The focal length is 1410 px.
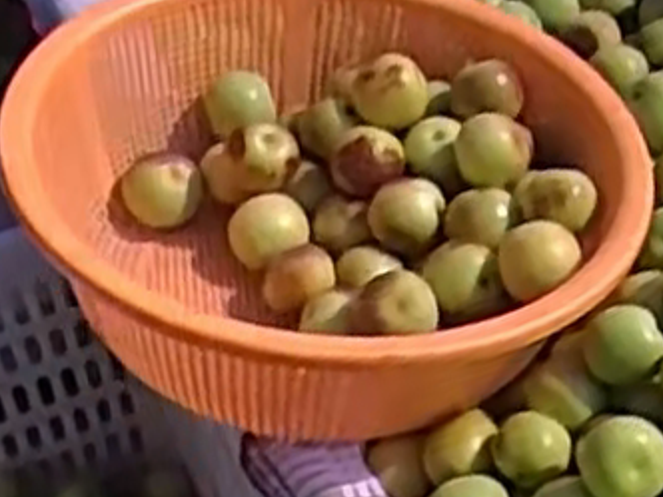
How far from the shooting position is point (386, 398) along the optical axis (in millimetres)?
540

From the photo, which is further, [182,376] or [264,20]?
[264,20]

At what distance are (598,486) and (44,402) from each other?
0.517 meters

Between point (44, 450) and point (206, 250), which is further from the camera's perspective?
point (44, 450)

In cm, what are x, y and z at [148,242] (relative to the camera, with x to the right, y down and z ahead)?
(-8.4, -0.3, 65.6)

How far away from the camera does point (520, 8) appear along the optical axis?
0.697 m

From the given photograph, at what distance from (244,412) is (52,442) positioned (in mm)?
447

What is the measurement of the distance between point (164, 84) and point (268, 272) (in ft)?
0.463

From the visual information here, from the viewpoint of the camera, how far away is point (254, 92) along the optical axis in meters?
0.684

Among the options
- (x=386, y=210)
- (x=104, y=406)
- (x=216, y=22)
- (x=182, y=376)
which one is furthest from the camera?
(x=104, y=406)

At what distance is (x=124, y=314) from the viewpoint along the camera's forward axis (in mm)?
514

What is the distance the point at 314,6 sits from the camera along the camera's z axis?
689 mm

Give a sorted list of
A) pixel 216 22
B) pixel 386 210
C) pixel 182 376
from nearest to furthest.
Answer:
1. pixel 182 376
2. pixel 386 210
3. pixel 216 22

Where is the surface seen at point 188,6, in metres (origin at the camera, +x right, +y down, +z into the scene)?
(-0.067, -0.114, 0.669)

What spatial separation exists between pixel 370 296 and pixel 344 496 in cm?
8.2

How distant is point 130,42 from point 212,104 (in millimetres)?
49

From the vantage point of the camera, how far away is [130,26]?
66.1 cm

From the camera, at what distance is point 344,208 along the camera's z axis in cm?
63.5

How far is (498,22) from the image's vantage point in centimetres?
69.4

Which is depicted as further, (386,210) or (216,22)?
(216,22)

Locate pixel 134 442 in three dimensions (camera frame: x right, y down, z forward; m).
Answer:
(-0.136, 0.134, 0.993)

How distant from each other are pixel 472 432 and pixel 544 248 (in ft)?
0.267

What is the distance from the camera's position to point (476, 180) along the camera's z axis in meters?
0.622
